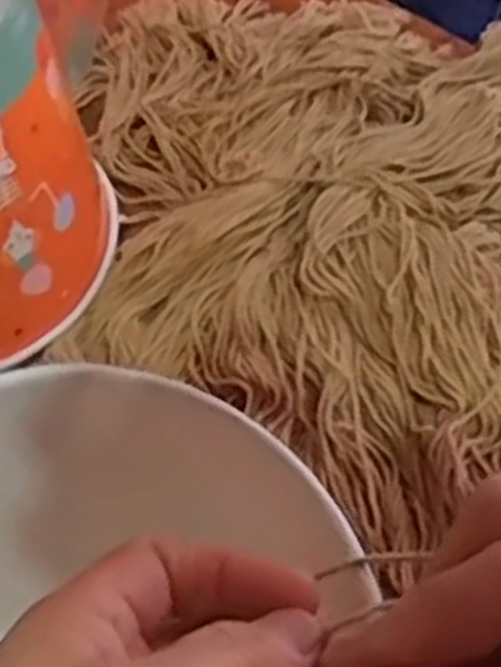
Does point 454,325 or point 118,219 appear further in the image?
point 118,219

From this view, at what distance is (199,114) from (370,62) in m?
0.087

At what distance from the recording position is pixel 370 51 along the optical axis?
503 millimetres

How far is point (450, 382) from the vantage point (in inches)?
15.19

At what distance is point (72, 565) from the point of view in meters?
0.336

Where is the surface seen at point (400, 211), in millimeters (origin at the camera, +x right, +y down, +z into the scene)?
(61, -50, 427)

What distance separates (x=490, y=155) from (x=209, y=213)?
12.5 cm

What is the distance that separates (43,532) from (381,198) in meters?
0.196

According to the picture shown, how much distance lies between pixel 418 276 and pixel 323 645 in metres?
0.203

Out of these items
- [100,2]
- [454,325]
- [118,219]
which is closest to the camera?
[454,325]

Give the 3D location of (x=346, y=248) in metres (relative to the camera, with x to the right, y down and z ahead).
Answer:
(0.038, -0.034, 0.415)

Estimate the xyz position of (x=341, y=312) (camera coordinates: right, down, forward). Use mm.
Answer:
(35, -8, 406)

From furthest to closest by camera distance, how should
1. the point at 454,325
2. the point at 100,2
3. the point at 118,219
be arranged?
the point at 100,2 → the point at 118,219 → the point at 454,325

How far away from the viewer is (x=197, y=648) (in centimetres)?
20.4

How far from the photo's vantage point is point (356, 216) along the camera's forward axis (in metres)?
0.422

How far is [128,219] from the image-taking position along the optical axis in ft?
1.609

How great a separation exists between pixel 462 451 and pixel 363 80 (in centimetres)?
19.5

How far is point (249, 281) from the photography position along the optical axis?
41.7 centimetres

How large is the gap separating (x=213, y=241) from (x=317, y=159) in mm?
60

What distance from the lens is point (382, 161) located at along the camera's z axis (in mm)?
437

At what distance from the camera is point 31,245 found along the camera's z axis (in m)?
0.414
